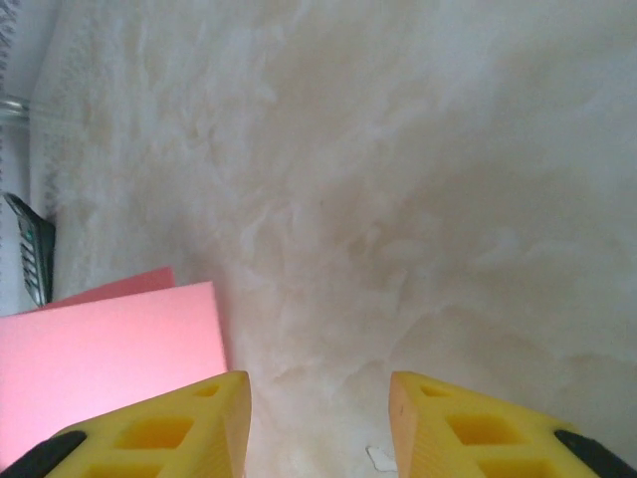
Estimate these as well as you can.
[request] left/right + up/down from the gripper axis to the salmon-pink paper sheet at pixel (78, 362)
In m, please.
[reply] 0.098 to the left / 0.040 down
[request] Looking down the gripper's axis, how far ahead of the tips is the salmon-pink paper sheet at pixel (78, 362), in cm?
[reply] 5.3
